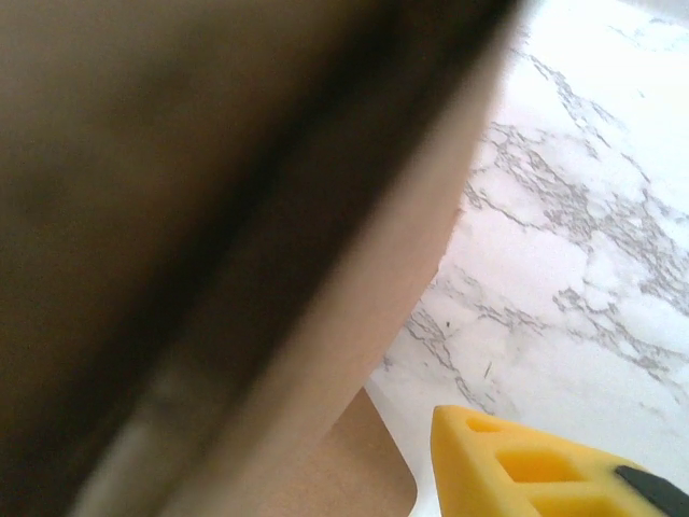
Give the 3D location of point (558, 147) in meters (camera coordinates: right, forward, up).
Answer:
(0.110, 0.217, 0.059)

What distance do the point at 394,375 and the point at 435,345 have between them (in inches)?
0.85

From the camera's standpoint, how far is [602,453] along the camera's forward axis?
6.7cm

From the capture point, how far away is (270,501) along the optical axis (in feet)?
0.49

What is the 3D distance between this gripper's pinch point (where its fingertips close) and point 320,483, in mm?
77

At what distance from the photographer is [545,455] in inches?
2.72

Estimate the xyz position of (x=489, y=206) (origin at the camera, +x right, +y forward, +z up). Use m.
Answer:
(0.069, 0.202, 0.027)

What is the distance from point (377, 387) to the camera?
0.17 meters

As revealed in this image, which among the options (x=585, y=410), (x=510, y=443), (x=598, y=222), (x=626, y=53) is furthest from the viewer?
(x=626, y=53)

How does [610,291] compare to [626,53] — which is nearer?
[610,291]

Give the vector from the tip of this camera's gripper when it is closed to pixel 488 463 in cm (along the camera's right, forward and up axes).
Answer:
(2.1, -2.9, 0.5)

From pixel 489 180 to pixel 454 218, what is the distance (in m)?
0.03

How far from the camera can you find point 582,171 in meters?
0.21

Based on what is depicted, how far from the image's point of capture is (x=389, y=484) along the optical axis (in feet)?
0.51

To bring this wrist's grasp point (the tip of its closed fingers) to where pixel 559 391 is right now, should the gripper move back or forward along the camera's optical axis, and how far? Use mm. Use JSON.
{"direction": "forward", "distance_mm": 79}

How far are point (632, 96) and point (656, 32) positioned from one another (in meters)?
0.06

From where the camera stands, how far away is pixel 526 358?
17.7 cm

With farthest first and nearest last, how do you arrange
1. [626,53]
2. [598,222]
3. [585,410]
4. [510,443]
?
[626,53] → [598,222] → [585,410] → [510,443]

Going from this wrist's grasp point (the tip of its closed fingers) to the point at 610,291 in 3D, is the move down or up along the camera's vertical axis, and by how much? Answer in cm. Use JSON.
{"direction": "up", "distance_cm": 2.3}

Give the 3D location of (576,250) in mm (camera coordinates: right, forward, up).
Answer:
(108, 196, 5)

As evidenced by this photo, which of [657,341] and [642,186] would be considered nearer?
[657,341]

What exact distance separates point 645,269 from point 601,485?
171 mm

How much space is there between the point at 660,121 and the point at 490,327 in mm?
155

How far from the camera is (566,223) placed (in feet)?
0.66

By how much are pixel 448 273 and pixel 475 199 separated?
0.135 ft

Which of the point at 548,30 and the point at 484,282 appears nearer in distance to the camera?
the point at 484,282

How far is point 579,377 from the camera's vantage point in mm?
175
